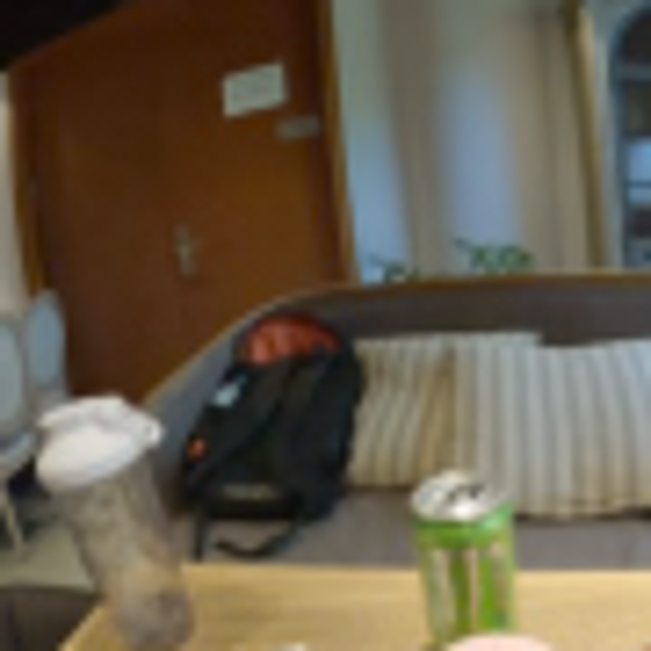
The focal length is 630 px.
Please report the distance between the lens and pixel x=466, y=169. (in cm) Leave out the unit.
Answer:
270.9
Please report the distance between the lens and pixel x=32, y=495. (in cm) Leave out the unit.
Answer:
300.7
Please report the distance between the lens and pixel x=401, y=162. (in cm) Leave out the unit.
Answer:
279.4
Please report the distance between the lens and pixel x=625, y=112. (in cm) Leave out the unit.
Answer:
217.9
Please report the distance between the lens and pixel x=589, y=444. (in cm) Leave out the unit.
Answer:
101.0
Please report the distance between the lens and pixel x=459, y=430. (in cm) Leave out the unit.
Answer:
113.2
